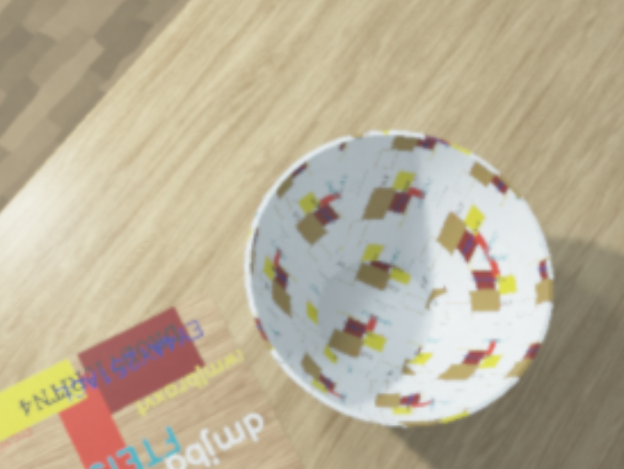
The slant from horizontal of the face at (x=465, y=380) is 61 degrees.
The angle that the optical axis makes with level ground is 68 degrees.
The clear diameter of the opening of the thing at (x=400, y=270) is 0.250 m.
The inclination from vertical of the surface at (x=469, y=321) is 35 degrees.
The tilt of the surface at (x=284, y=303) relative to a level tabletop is 57 degrees.
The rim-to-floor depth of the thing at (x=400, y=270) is 0.130 m.
